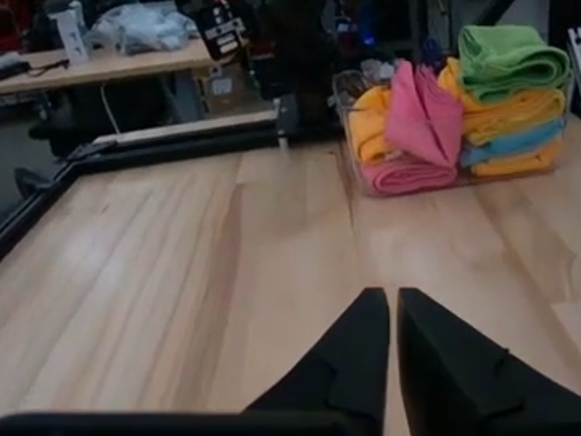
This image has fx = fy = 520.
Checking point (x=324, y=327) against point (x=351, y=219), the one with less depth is point (x=324, y=327).
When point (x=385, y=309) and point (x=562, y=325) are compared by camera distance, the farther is point (x=562, y=325).
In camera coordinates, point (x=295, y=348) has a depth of 38.9 centimeters.
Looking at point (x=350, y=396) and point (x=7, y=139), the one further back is point (x=7, y=139).
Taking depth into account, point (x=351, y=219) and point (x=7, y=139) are 380.8 centimeters apart.
